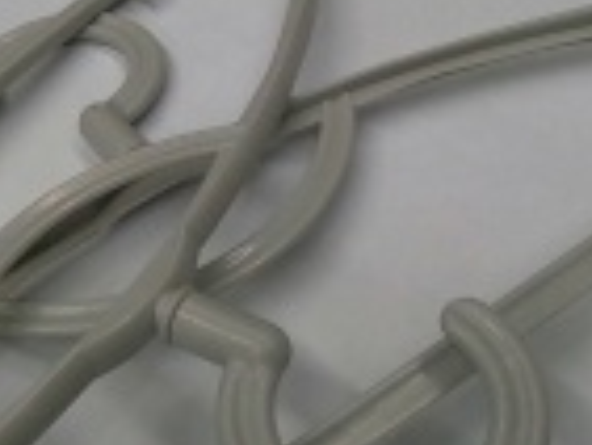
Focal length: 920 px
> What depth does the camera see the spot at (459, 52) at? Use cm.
28.1 cm.
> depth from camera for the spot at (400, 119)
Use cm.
27.4 cm.
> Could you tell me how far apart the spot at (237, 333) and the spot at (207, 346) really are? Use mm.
8 mm.
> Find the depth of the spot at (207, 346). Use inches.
7.6 in.
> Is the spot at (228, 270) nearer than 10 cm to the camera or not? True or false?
False.
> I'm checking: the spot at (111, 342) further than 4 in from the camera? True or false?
True.
